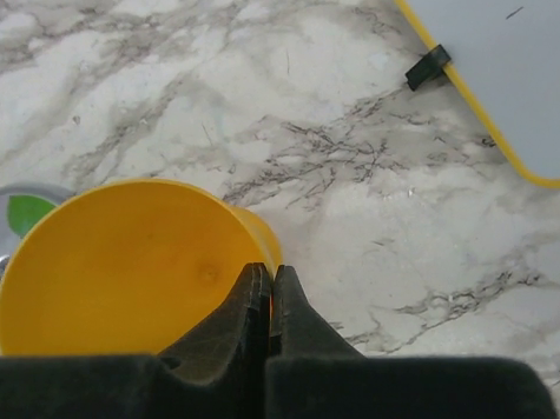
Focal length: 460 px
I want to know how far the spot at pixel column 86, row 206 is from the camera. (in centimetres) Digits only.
16
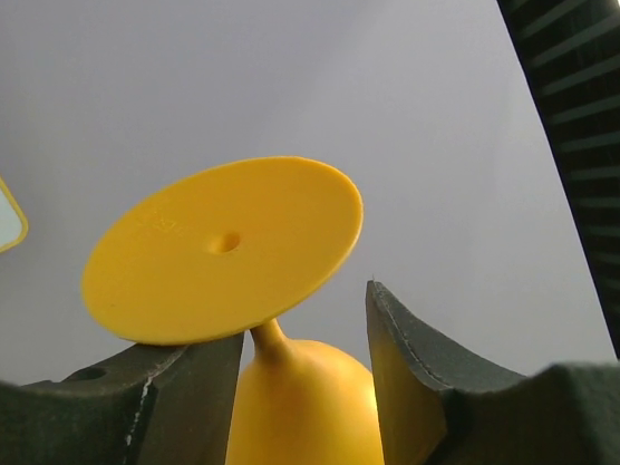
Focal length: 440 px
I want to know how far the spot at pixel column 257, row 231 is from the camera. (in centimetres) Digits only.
12
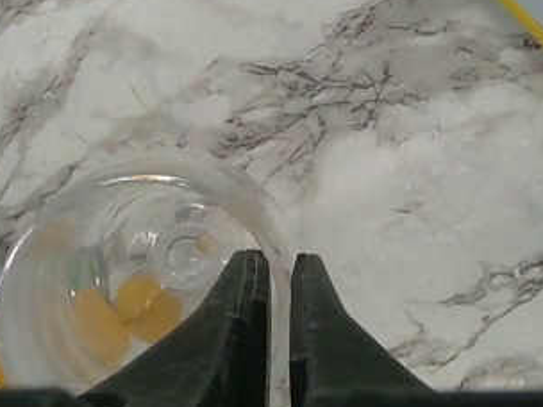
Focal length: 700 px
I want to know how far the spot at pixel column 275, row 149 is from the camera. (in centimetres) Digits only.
36
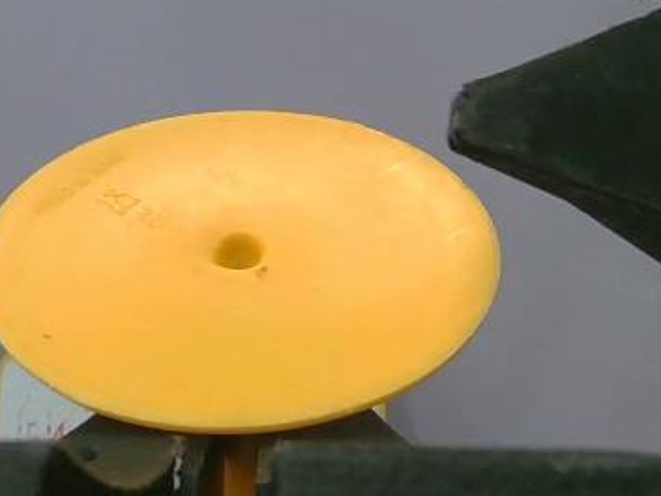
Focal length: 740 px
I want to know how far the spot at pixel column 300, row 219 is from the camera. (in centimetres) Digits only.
11
